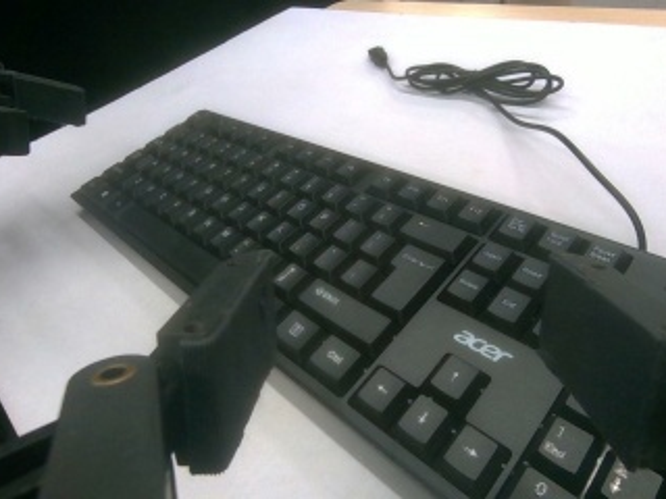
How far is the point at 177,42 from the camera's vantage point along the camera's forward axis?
60.7 cm

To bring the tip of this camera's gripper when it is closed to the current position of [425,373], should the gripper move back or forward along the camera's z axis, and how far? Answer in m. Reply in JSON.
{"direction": "forward", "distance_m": 0.056}

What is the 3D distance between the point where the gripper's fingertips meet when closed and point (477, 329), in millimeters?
79

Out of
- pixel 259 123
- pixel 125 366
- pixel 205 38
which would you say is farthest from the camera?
pixel 205 38

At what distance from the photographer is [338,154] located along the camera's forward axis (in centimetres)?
28.5

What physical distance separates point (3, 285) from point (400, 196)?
26.8cm

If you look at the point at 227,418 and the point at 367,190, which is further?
the point at 367,190

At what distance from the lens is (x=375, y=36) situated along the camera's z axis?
19.06 inches

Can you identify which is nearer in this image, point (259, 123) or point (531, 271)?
point (531, 271)

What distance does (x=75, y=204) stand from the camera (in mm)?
369

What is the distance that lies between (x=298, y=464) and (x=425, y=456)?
54 mm

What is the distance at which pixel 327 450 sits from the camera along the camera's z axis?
0.576 ft

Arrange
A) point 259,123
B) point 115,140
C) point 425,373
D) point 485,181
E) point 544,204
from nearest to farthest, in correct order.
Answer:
point 425,373 → point 544,204 → point 485,181 → point 259,123 → point 115,140

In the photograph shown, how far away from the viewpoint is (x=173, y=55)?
0.611m

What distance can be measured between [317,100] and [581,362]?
36.7cm

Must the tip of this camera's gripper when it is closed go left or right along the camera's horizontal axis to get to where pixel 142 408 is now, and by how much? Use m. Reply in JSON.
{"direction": "left", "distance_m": 0.043}

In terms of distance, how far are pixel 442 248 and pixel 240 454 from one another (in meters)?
0.122

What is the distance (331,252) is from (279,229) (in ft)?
0.124

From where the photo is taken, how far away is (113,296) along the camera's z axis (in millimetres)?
276

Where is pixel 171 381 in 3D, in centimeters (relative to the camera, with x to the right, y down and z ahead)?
(-2.5, 2.1, 7.2)

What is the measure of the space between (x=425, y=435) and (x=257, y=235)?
14.2 cm

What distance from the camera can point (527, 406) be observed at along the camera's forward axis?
0.148 meters

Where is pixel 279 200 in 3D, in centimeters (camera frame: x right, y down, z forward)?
(-3.0, -2.8, 26.5)

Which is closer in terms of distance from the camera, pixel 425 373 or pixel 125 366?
pixel 125 366

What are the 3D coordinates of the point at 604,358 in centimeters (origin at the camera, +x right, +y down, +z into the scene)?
(4.1, 1.7, 6.5)

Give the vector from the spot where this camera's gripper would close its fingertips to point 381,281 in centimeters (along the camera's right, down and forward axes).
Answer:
(0.5, 0.8, 9.4)

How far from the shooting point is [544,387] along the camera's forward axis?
5.94 inches
